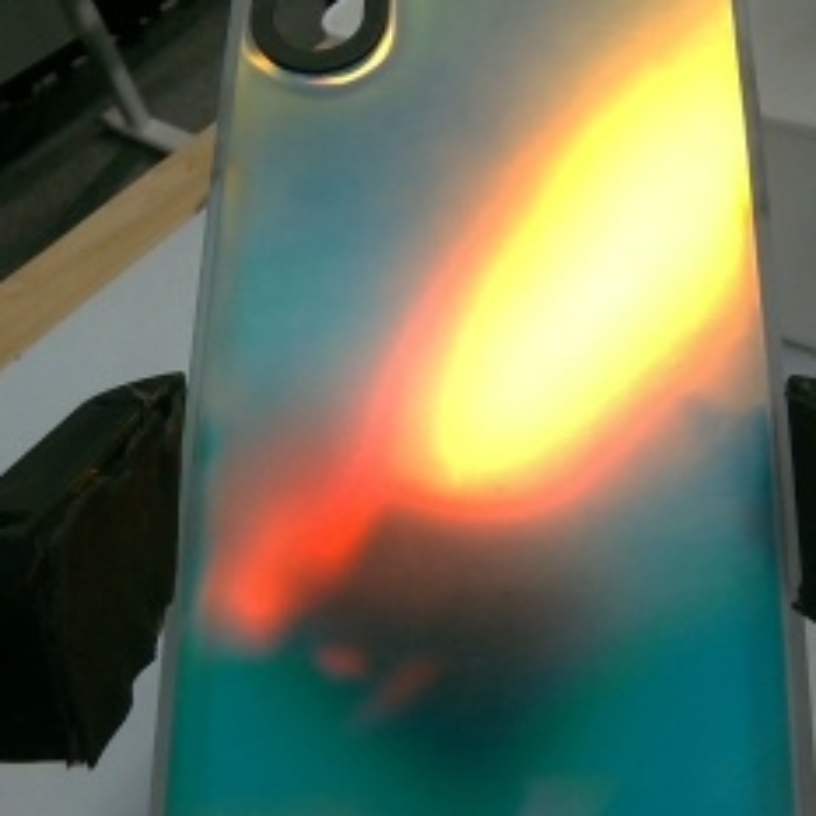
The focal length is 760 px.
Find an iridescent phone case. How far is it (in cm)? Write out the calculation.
Position in the image: (478, 625)
Opposite edges: (194, 395), (768, 395)
Apparent size = 768 - 194 = 574 px
Physical size ≈ 6.4 cm
Distance from the camera = focal length · physical size / apparent size = 760 · 6.4 / 574 = 8.5 cm
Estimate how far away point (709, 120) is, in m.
0.092
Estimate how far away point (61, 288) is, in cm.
42.8
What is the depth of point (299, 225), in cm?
9.0
